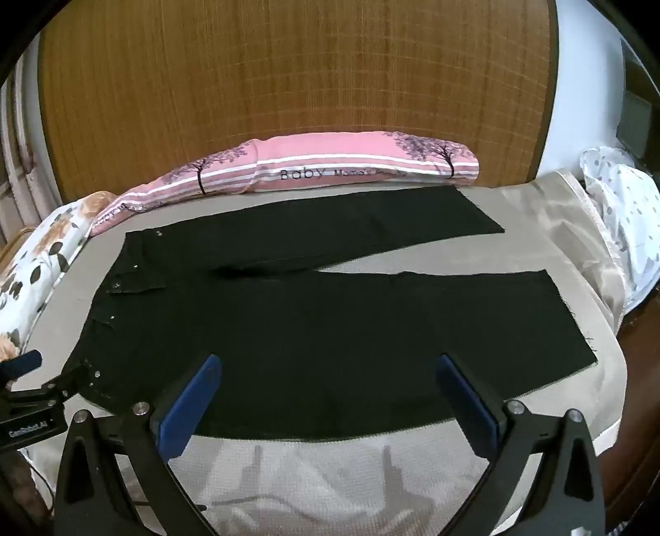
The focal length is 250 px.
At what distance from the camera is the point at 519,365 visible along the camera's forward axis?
0.20 metres

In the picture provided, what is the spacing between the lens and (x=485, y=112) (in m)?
0.52

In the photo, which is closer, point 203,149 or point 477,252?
point 477,252

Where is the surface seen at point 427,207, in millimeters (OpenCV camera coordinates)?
(194, -140, 451)

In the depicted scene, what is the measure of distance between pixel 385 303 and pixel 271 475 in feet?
0.69

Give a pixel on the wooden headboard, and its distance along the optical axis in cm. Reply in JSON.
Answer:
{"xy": [289, 91], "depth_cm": 52.3}

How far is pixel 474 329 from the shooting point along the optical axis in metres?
0.24

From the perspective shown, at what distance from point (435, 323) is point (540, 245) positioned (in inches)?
13.71

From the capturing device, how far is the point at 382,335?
0.25 metres

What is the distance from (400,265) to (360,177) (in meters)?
0.28

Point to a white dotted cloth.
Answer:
(619, 194)

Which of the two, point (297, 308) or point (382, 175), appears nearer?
point (297, 308)

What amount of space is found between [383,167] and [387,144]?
0.235 ft

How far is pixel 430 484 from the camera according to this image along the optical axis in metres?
0.14

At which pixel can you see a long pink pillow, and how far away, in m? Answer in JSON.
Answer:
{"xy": [330, 169], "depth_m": 0.503}

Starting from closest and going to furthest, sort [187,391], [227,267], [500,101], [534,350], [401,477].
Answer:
[187,391] → [401,477] → [534,350] → [227,267] → [500,101]

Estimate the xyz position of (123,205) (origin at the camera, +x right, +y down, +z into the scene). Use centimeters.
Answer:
(-53.6, -19.8, 49.3)

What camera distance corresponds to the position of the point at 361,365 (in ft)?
0.74

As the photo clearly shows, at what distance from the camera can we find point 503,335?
0.766ft

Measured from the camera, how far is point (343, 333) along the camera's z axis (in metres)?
0.25
